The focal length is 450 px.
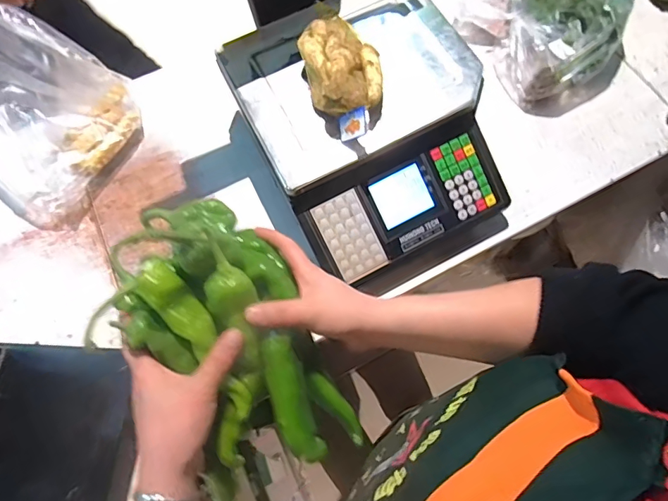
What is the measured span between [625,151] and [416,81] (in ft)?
1.306

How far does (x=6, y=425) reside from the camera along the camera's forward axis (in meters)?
0.650

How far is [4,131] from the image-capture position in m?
0.734

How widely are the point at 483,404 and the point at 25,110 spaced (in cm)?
80.7

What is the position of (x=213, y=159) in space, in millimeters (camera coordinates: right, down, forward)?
(-215, -166, 823)

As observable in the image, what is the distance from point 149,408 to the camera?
0.384 metres

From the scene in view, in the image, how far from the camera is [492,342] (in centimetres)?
39.9

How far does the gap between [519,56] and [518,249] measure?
24.72 inches

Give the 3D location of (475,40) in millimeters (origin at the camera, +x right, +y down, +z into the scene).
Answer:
(287, -426, 872)

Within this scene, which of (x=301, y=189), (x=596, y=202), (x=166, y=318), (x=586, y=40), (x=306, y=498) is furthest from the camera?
(x=306, y=498)

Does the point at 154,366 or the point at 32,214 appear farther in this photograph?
the point at 32,214

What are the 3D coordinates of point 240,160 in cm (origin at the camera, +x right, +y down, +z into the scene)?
(-16.6, -16.4, 81.8)

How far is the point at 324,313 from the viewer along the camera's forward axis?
1.355 ft

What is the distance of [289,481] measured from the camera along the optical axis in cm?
129.6

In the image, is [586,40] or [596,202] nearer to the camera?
[586,40]

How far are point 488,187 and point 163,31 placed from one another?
3.846ft

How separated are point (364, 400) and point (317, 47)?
1.097 metres

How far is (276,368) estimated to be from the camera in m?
0.407

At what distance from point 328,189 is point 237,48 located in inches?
10.68

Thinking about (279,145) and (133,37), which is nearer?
(279,145)

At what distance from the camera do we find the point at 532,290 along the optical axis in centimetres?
39.6

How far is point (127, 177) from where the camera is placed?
825mm

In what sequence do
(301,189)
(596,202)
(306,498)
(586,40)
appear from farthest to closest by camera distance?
(306,498) > (596,202) > (586,40) > (301,189)
